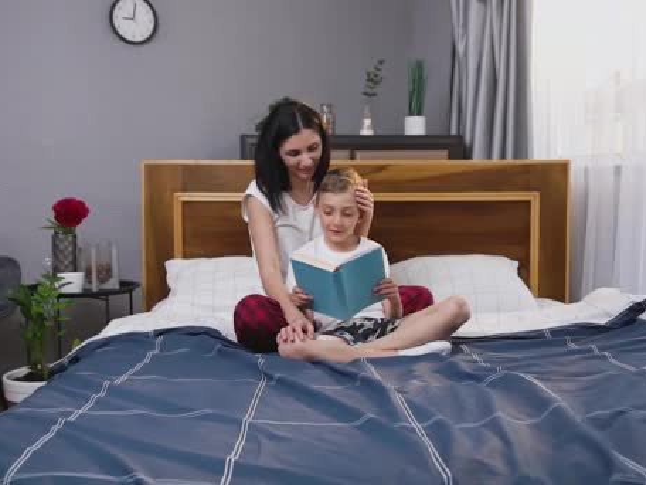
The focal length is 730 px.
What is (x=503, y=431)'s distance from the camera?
1.04 m

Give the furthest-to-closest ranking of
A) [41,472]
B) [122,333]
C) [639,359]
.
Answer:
[122,333]
[639,359]
[41,472]

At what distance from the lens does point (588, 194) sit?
2450mm

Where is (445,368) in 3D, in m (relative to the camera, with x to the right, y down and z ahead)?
(0.24, 0.25, 1.46)

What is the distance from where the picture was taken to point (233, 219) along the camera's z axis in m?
2.51

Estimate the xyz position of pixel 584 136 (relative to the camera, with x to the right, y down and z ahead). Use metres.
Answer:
(0.87, -0.35, 2.44)

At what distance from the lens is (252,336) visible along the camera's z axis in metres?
1.78

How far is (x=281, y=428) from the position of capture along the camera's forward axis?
1.09 metres

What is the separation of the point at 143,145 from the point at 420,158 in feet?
3.91

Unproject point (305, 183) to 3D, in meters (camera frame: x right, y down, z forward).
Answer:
(-0.05, -0.17, 2.11)

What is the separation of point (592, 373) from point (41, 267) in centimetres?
235

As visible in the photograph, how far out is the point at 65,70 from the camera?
302 cm

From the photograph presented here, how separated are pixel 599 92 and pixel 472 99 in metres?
0.67

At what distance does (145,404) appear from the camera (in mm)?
1225

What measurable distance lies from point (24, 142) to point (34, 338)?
0.90 metres

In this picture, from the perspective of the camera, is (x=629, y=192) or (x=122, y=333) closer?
(x=122, y=333)

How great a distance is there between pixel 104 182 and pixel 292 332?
1756mm

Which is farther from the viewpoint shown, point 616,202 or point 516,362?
point 616,202

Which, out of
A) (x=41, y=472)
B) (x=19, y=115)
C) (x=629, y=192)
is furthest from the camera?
(x=19, y=115)

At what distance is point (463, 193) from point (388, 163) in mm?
278

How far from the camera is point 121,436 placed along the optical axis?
1030mm

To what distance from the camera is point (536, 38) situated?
268 centimetres

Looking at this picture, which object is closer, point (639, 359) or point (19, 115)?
point (639, 359)
